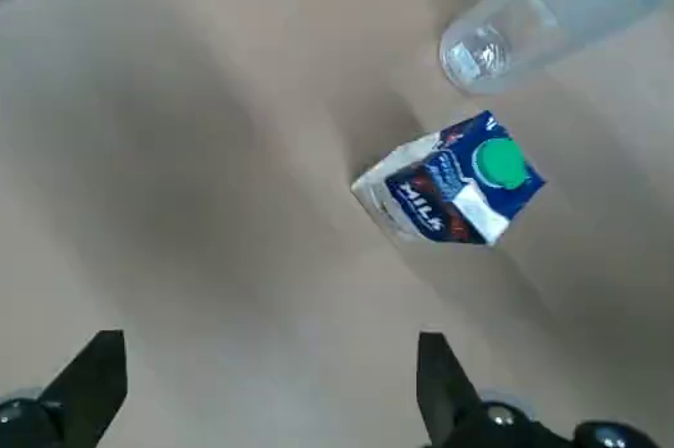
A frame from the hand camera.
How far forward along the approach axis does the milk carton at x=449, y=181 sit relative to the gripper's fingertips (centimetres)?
18.3 cm
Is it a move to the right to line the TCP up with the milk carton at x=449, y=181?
yes
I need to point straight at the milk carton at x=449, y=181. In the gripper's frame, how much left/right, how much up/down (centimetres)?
right 10.4 cm, up 2.6 cm
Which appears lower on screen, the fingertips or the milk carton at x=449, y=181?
the fingertips
